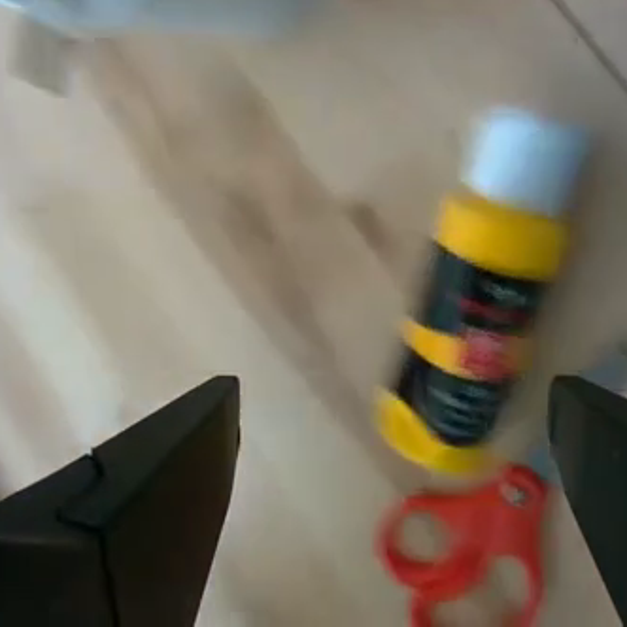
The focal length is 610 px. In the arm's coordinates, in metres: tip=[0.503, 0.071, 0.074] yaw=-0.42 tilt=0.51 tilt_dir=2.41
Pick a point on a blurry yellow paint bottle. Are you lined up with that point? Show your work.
Blurry yellow paint bottle: pixel (474, 291)
Where the gripper would land: (479, 332)
Offset right in the picture: about -0.001 m
Offset up in the picture: about 0.010 m
Picture right, in the arm's axes = (cos(yaw), sin(yaw)) = (cos(-0.42), sin(-0.42)) = (0.913, -0.408)
Picture up, in the arm's axes = (-sin(yaw), cos(yaw)) = (0.408, 0.913)
Move = offset right * picture right + offset up * picture up = -0.001 * (0.913, -0.408) + 0.010 * (0.408, 0.913) = (0.003, 0.010) m
Goal = tip + move = (0.503, 0.071) + (0.003, 0.010) = (0.506, 0.081) m
Distance to move = sqrt(0.003^2 + 0.010^2) = 0.010 m
Lined up (within 0.02 m)? 0.010 < 0.02, so yes
